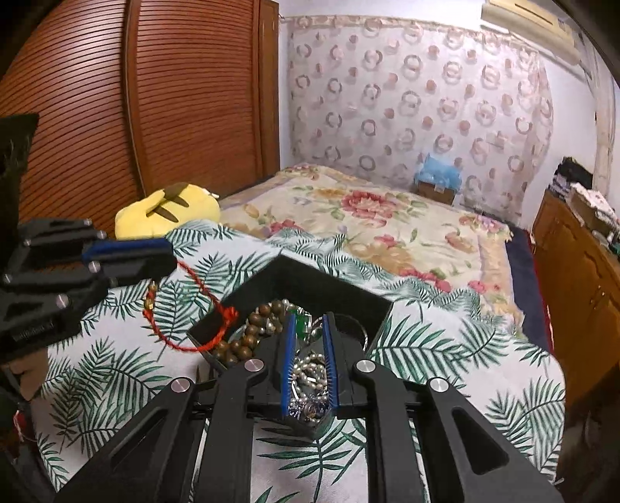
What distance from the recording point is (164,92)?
2.009ft

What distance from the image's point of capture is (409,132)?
1586 millimetres

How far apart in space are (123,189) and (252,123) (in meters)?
0.763

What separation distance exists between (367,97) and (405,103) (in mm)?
319

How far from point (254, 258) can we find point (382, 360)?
0.709 feet

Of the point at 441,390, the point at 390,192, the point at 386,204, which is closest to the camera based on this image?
the point at 441,390

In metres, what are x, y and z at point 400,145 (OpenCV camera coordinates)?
(0.752, -0.942, 1.680)

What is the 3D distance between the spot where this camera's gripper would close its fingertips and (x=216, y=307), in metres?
0.104

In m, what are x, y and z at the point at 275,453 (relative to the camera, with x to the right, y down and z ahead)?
(-0.026, 0.154, 0.143)

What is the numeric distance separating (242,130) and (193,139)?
1.038 ft

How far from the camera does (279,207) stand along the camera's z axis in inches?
39.86

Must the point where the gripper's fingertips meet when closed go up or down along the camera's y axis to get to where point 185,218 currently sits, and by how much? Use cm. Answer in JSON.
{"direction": "up", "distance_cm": 16.5}

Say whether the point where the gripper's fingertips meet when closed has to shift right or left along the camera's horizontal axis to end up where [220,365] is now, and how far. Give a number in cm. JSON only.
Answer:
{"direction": "left", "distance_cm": 6.5}

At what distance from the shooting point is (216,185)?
106.5cm

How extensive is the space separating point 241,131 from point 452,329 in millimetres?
1239

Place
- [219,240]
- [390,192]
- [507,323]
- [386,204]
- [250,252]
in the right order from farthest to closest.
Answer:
[390,192], [386,204], [507,323], [219,240], [250,252]

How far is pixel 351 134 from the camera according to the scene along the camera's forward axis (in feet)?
5.955

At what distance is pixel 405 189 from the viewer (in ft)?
6.104

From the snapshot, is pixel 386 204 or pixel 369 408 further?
pixel 386 204

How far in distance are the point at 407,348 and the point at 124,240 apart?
0.840 ft

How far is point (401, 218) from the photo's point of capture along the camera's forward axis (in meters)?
1.012

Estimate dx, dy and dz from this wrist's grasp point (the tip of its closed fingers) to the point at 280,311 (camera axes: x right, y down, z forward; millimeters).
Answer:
(-27, 10, 89)

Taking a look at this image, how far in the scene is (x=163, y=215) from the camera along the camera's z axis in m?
0.609

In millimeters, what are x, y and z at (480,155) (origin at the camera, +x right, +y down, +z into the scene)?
(1334, -820, 1364)

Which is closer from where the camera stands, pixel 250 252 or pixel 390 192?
pixel 250 252

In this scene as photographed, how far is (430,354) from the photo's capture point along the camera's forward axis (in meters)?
0.209

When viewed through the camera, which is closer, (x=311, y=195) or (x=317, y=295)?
(x=317, y=295)
